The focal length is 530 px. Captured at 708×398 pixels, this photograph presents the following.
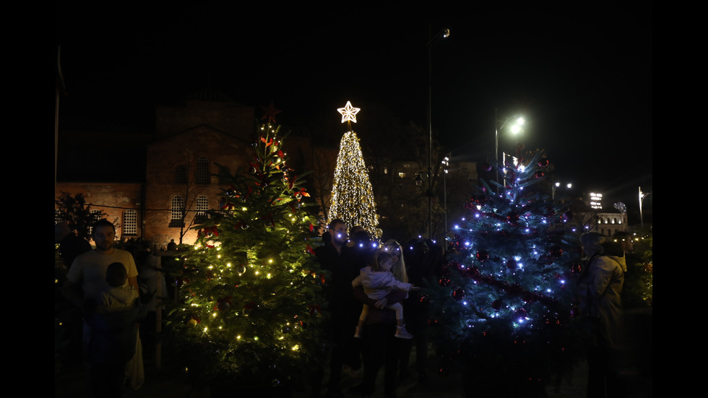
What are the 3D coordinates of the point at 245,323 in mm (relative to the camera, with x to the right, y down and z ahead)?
(-1271, 1453, 6164)

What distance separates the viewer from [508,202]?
6.73m

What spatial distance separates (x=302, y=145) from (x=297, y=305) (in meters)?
47.3

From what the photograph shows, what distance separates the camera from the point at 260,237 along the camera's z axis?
6422 millimetres

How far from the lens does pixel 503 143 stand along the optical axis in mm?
38719

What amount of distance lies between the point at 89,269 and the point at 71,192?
4711 centimetres

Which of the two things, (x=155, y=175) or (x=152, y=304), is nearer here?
(x=152, y=304)

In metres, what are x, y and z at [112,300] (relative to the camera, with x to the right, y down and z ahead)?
(-2.49, 1.04, 5.43)

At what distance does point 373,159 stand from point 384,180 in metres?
2.09

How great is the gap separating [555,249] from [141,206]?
46.7m

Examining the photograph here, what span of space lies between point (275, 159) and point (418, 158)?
3800 cm

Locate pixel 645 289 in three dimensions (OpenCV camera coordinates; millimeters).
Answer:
(7361, 2280, 13312)

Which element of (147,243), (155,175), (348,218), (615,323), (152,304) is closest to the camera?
(615,323)

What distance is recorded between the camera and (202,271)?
251 inches

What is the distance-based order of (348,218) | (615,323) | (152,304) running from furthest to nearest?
(348,218), (152,304), (615,323)

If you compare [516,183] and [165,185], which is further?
[165,185]

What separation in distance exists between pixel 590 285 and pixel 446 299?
1.77 metres

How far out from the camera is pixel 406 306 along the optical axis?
320 inches

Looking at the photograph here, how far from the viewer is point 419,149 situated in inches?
1751

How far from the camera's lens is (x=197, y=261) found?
255 inches

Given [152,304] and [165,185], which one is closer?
[152,304]

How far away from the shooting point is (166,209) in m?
47.6

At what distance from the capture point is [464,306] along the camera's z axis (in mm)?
6535
